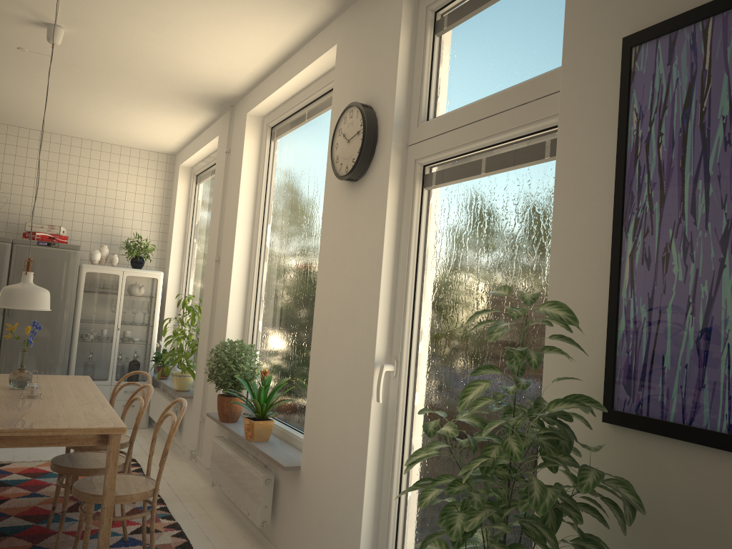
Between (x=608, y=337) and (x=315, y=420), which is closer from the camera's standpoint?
(x=608, y=337)

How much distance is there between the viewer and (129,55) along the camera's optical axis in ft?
13.7

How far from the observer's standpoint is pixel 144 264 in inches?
257

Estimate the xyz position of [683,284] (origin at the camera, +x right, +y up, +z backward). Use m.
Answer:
(0.72, -0.03, -1.44)

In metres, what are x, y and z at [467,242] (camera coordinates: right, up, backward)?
(0.38, 0.10, -2.39)

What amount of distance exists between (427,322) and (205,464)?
2.80 m

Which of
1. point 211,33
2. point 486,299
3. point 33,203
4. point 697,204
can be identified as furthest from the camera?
point 33,203

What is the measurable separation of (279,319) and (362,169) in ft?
5.33

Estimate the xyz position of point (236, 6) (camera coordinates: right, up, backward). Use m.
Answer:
(-0.69, 1.40, -3.37)

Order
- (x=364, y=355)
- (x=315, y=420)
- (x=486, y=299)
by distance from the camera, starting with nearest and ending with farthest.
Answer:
(x=486, y=299)
(x=364, y=355)
(x=315, y=420)

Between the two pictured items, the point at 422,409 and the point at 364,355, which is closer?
the point at 422,409

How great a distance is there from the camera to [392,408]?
105 inches

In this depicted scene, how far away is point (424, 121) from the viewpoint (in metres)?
2.72

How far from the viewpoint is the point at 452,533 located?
1.31 meters

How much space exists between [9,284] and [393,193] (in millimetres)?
4559

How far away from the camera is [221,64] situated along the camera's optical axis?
4.22 m

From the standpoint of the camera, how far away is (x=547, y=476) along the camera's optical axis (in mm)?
1764

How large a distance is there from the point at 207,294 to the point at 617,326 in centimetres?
410

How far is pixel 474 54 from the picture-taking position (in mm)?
2477

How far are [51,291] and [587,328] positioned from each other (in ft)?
18.1

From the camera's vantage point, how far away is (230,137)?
16.7 feet

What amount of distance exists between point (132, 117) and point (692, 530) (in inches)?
214

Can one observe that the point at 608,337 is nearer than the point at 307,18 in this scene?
Yes
